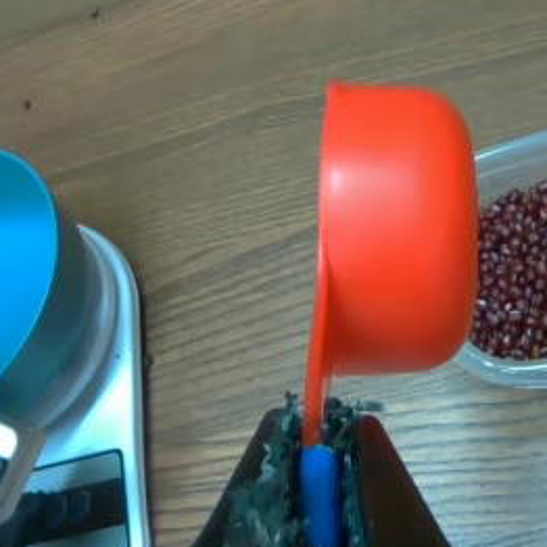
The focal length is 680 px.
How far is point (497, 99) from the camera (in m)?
0.439
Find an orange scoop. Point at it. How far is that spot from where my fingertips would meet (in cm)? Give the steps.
Where the fingertips would meet: pixel (339, 448), depth ≈ 9.5 cm
Orange scoop: pixel (395, 295), depth ≈ 9.3 cm
Ahead = object depth - fingertip depth = 9.3 - 9.5 = -0.2 cm
Right of the fingertips ≈ 0.8 cm
Down from the fingertips ≈ -2.2 cm
Total distance = sqrt(ahead^2 + right^2 + down^2) = sqrt((-0.2)^2 + 0.8^2 + (-2.2)^2) = 2.3 cm
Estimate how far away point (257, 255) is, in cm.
43.1
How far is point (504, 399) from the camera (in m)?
0.354
